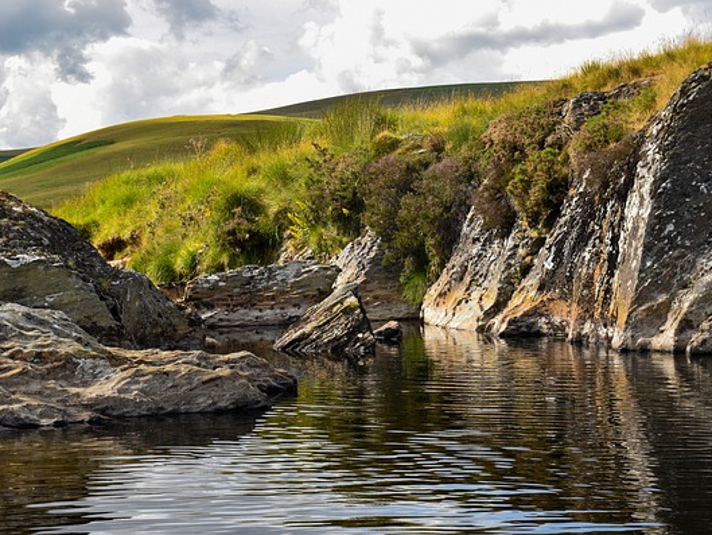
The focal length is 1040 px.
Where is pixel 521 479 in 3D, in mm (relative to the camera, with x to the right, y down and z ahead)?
(1471, 1878, 9278)

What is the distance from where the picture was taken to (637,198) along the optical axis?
79.5 ft

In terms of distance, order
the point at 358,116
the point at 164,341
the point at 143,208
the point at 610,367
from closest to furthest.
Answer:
the point at 610,367
the point at 164,341
the point at 358,116
the point at 143,208

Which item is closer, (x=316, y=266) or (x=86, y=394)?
(x=86, y=394)

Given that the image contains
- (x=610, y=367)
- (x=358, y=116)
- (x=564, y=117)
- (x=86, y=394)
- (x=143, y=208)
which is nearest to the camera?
(x=86, y=394)

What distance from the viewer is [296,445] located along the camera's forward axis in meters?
11.3

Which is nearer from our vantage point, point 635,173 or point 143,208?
point 635,173

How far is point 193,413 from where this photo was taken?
1379 cm

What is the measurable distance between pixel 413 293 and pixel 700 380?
18630 millimetres

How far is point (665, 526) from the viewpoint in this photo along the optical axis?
7.57 metres

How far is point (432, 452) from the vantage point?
10718 mm

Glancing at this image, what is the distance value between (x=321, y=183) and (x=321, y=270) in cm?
862

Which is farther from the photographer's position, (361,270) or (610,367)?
(361,270)

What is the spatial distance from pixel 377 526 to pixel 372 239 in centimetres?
2933

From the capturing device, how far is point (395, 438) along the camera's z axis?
11668mm

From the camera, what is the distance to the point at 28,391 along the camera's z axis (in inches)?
526

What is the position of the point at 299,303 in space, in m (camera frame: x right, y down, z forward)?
(-1.74, 1.12, 32.11)

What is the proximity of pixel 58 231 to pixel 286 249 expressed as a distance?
1907cm

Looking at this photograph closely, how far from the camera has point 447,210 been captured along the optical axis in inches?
1359

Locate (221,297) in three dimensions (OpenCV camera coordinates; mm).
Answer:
(-4163, 916, 32216)

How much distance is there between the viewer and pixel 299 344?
24.0 m

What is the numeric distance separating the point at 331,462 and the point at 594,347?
14.5 m

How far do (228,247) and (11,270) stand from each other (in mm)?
21840
